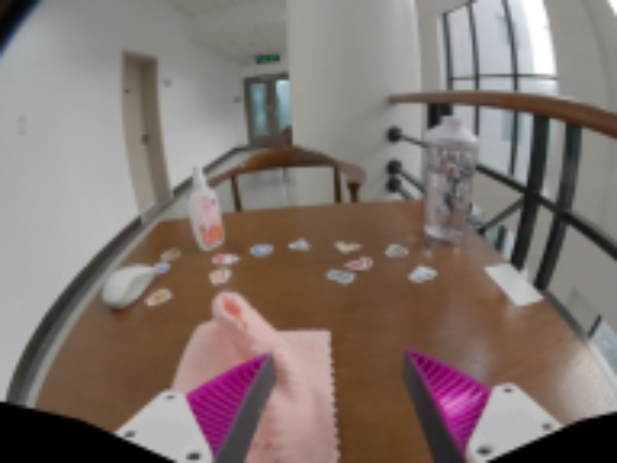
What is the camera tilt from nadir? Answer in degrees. 66
